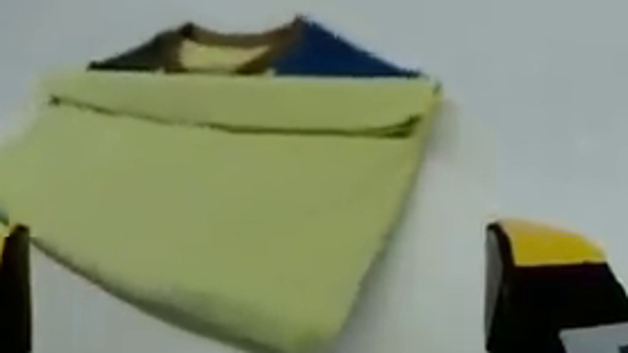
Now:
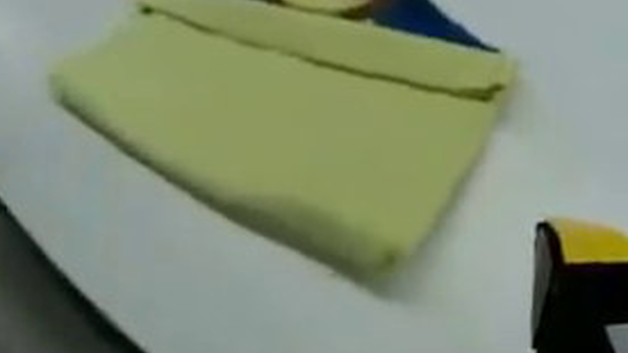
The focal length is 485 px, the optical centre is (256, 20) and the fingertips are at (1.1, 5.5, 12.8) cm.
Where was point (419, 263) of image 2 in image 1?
[350, 335]
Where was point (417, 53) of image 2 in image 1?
[324, 98]
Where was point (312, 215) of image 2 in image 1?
[233, 301]
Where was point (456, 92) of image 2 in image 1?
[371, 132]
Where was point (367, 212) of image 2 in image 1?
[287, 291]
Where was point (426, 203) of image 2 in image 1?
[351, 268]
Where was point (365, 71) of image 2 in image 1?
[272, 129]
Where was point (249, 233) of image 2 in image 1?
[169, 328]
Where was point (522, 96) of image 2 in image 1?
[447, 118]
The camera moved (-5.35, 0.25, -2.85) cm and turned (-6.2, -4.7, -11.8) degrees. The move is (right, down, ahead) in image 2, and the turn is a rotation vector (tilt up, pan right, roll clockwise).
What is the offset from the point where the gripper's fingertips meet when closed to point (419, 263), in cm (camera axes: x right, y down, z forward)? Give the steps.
In image 1: (350, 335)
Lens distortion: too large to triangulate
Depth ≈ 21.6 cm
Right of the camera ≈ 8.4 cm
Down from the camera ≈ 12.5 cm
Offset = (right, down, depth) - fingertips = (8.4, 12.5, 21.6) - (1.1, 5.5, 12.8) = (7.3, 7.0, 8.8) cm
Would the fingertips close on that exact spot? no
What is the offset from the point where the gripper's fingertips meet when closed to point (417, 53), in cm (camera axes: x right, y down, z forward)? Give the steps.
In image 1: (324, 98)
Lens distortion: too large to triangulate
Depth ≈ 31.7 cm
Right of the camera ≈ 11.0 cm
Down from the camera ≈ 2.3 cm
Offset = (right, down, depth) - fingertips = (11.0, 2.3, 31.7) - (1.1, 5.5, 12.8) = (9.9, -3.2, 18.9) cm
Would the fingertips close on that exact spot? no
